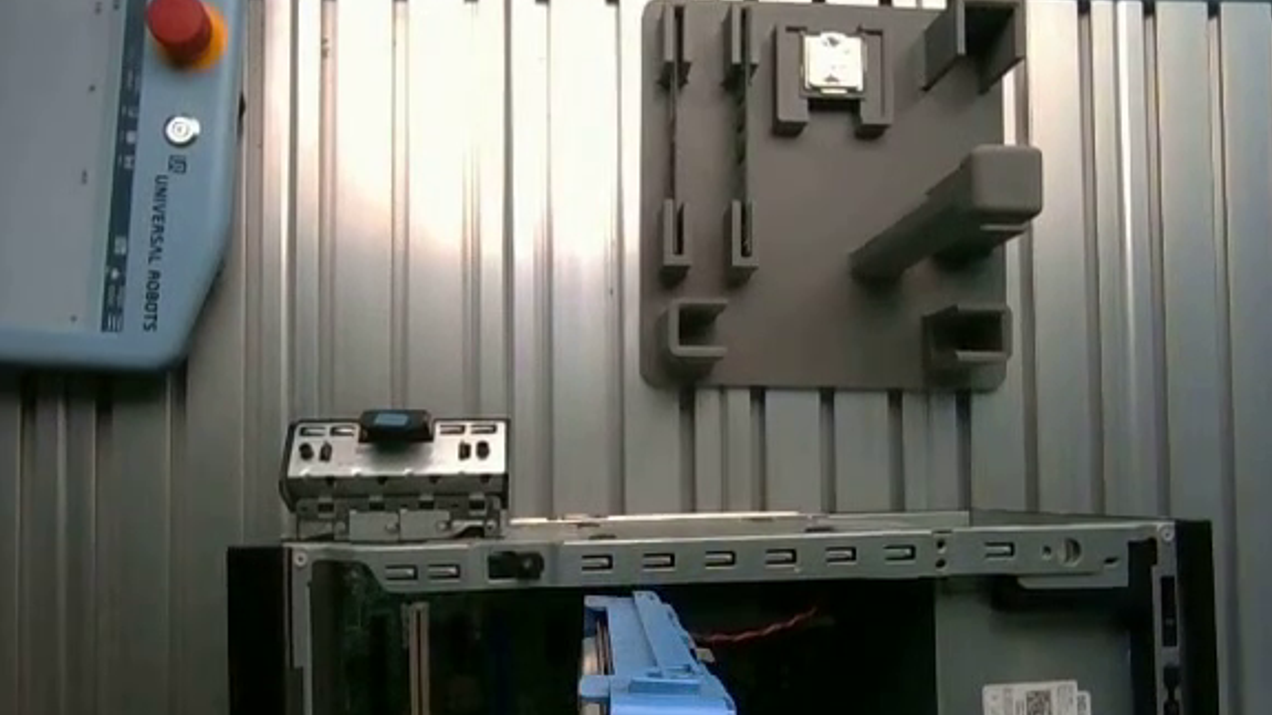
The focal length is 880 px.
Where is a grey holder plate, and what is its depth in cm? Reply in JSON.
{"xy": [830, 218], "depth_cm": 48.8}
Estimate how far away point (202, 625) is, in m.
0.470
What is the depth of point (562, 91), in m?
0.492
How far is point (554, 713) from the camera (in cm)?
46.0
